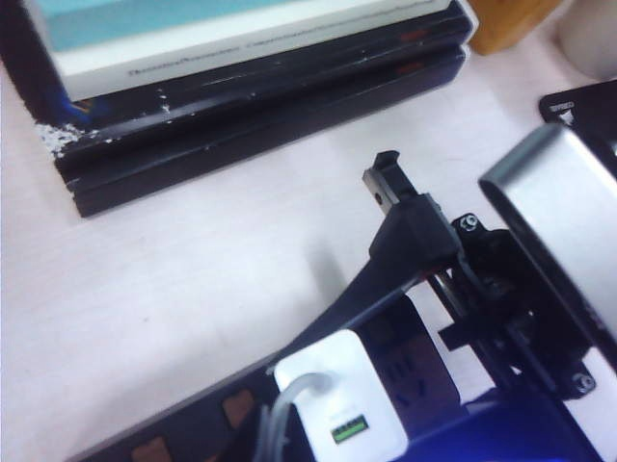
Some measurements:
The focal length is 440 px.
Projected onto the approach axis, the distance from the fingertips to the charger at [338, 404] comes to 4 cm.
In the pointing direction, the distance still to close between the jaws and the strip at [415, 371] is 11 cm.
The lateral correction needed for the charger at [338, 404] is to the right.
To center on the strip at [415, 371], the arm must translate right.
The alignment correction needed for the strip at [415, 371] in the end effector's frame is 6 cm right and 10 cm down.
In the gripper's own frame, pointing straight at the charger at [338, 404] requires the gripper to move down.
